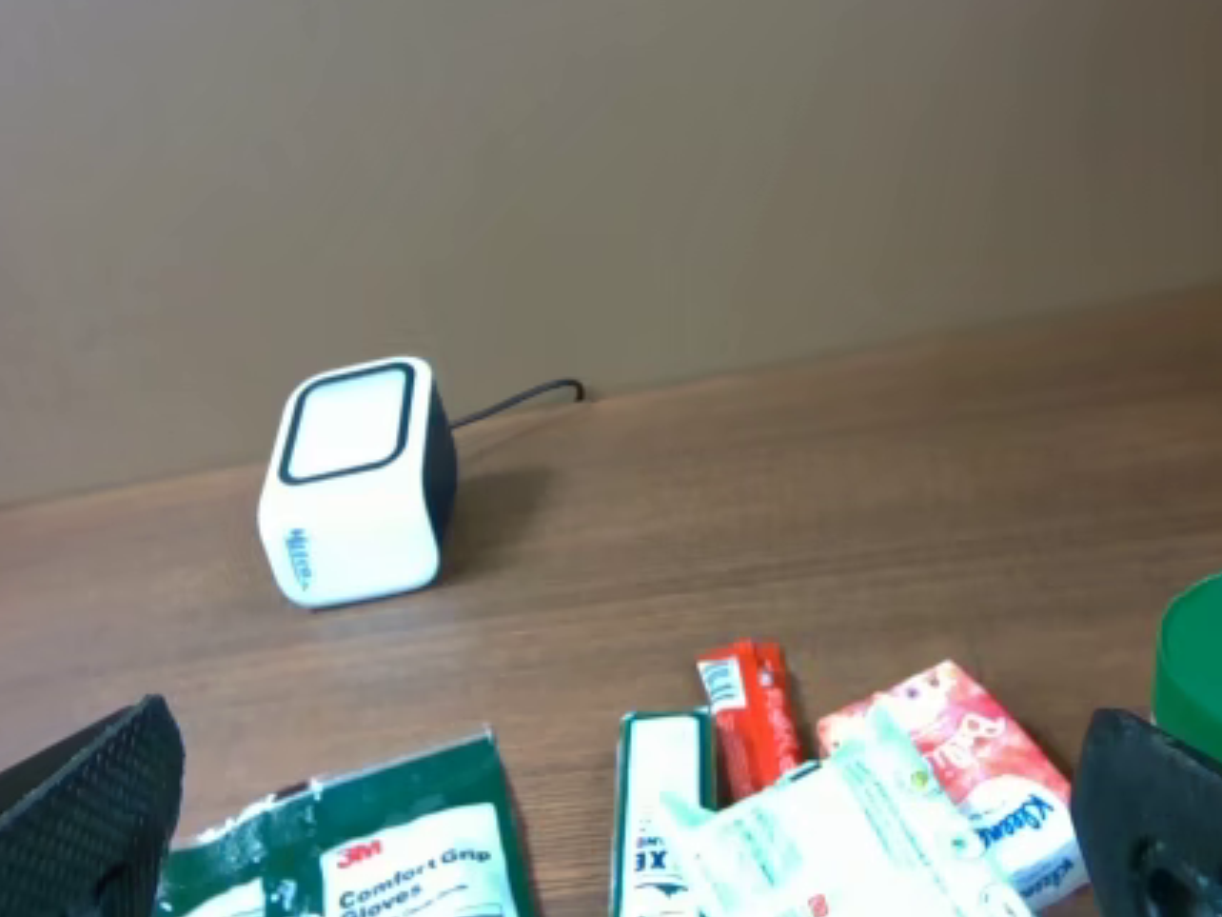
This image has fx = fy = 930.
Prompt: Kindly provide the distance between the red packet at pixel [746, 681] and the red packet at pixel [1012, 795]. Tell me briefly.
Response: Close to 0.111 m.

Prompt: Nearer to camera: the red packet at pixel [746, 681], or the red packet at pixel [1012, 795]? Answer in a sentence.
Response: The red packet at pixel [1012, 795] is nearer.

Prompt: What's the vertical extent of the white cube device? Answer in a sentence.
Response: It stands 0.085 m high.

